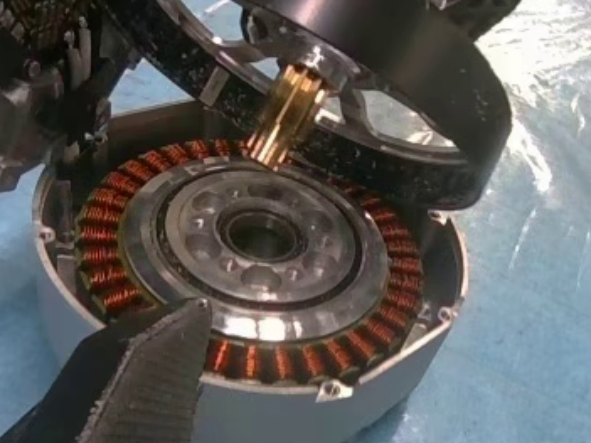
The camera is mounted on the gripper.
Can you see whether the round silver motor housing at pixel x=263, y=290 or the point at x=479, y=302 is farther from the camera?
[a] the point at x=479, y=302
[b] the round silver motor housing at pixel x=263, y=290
[a]
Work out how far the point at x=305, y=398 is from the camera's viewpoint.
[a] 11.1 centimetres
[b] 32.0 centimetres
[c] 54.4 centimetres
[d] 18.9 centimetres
[a]
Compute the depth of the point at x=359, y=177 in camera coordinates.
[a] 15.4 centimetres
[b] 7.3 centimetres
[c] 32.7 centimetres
[a]
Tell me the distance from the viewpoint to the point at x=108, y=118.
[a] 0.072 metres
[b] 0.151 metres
[b]
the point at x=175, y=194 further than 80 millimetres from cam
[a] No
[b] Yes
[b]
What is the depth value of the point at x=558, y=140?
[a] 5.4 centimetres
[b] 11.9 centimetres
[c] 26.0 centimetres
[c]
